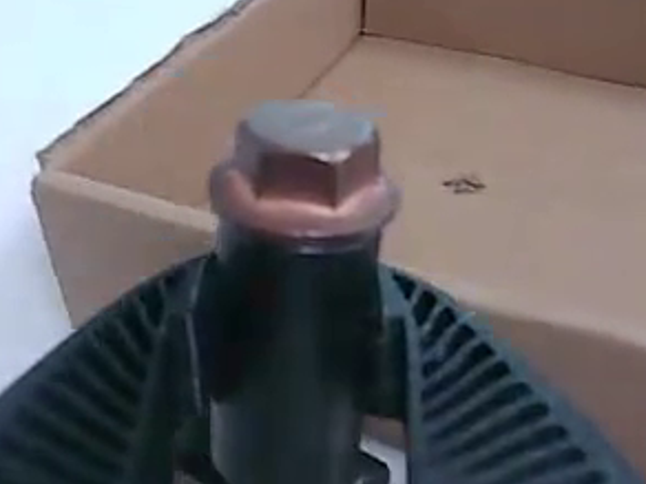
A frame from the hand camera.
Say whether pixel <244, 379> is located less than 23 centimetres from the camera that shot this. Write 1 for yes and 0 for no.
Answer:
1
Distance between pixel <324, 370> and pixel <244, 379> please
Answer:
They're about 0.010 metres apart.
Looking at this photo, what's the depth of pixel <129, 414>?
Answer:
I'd estimate 0.099 metres.
